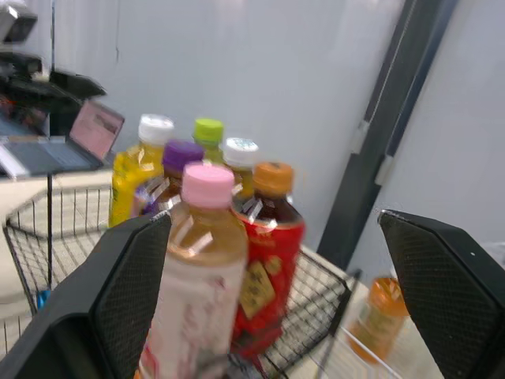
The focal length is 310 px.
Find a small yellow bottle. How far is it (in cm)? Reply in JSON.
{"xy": [137, 165], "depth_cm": 34.5}
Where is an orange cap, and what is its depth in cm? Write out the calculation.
Pixel: (272, 179)
Edges: (253, 177), (292, 179)
Apparent span = √((292 - 253)² + (179 - 177)²) = 39 px
Actual span ≈ 2.9 cm
Depth = focal length · actual span / apparent span = 310 · 2.9 / 39 = 23.1 cm
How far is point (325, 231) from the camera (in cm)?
86.1
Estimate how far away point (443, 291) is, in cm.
7.1
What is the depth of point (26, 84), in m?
0.312
